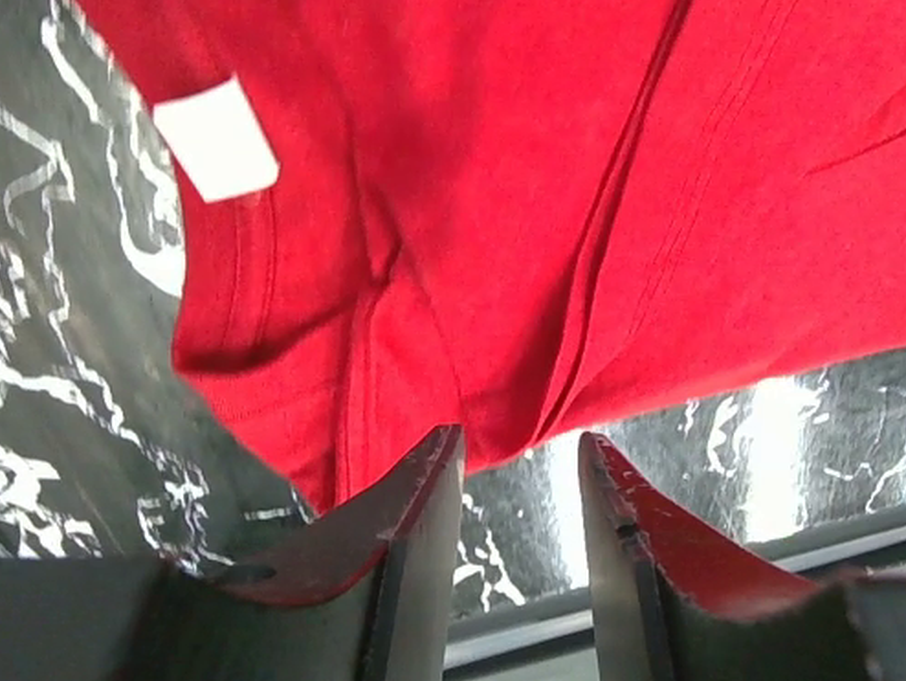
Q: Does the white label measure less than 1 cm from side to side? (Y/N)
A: N.
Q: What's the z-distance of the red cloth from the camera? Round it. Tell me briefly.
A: 20 cm or so.
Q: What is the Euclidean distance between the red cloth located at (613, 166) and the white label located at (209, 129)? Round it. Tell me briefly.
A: Just about 11 cm.
